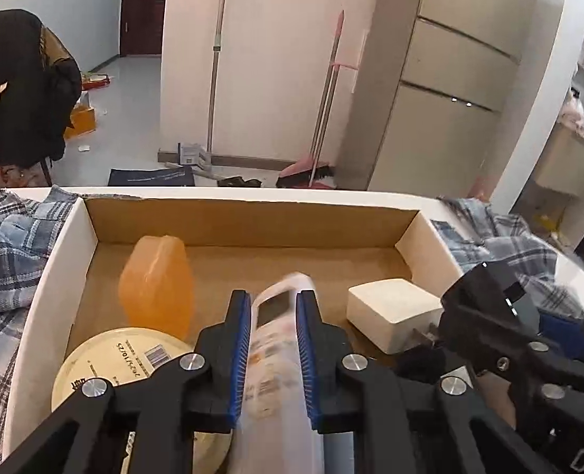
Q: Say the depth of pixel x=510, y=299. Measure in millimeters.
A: I'd estimate 113 mm.
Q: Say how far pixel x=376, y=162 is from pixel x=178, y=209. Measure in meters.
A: The distance is about 1.139 m.
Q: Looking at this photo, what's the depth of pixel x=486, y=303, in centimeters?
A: I'd estimate 11.2 cm.
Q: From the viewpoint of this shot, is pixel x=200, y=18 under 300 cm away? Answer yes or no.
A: Yes
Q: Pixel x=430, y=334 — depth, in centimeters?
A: Pixel x=430, y=334 sits about 15.8 cm away.
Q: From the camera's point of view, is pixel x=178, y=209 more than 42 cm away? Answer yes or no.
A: No
